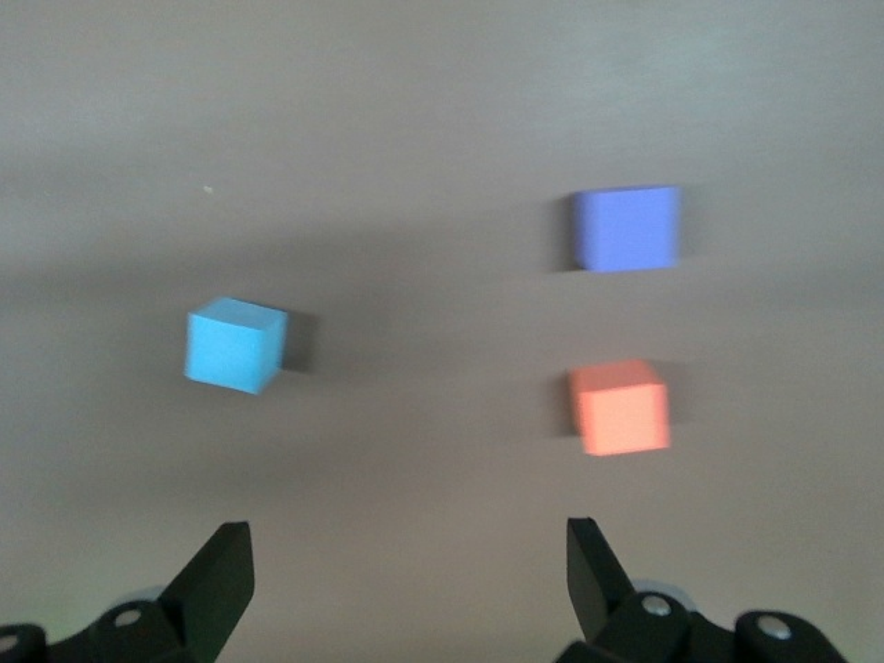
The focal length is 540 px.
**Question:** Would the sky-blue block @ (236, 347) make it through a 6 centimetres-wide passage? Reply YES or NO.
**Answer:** NO

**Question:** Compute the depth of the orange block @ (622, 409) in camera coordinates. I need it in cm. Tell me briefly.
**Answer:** The camera is 44.9 centimetres from the orange block @ (622, 409).

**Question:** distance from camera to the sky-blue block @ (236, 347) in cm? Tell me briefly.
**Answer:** The depth is 45.1 centimetres.

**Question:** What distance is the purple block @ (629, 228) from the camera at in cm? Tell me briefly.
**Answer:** It's 40.2 centimetres away.

